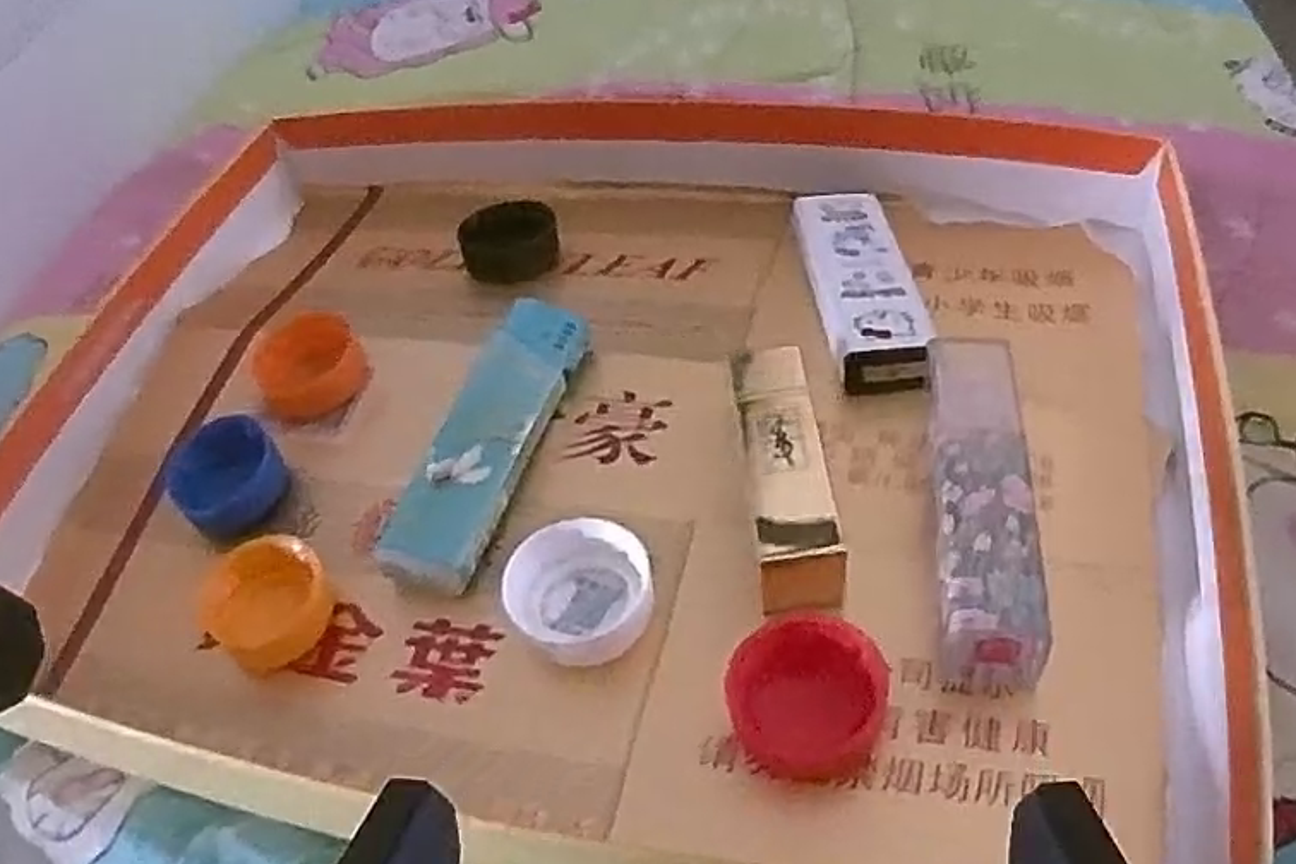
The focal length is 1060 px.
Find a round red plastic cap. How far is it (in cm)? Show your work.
Location: (808, 688)
Edges: (807, 612), (807, 784)
Size in pixels = 784 - 612 = 172 px
True size ≈ 3.3 cm
Depth = focal length · true size / size in pixels = 1060 · 3.3 / 172 = 20.3 cm
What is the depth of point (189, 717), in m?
0.212
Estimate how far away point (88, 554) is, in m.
0.244
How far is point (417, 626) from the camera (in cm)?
22.3
